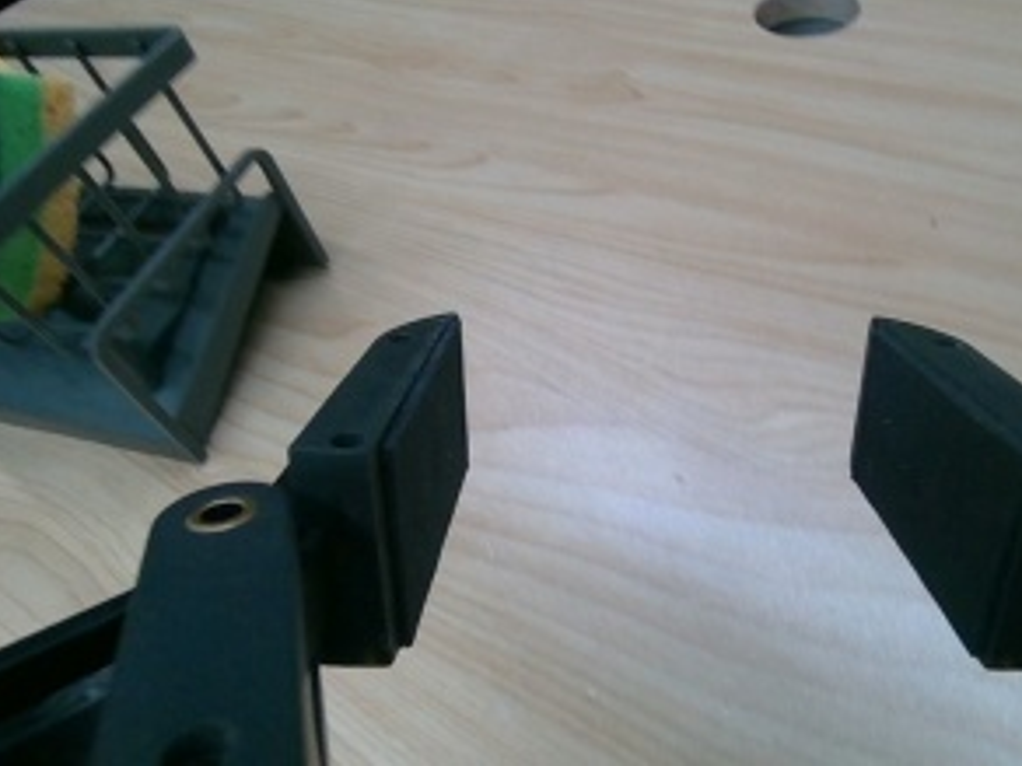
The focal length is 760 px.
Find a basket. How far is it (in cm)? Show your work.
Pixel: (166, 267)
Endpoints: (53, 428), (138, 28)
Size in pixels = √((138 - 53)² + (428 - 28)²) = 409 px
True size ≈ 13.2 cm
Depth = focal length × true size / size in pixels = 760 × 13.2 / 409 = 24.5 cm
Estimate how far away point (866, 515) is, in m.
0.206
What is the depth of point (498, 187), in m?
0.322
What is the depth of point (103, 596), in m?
0.228
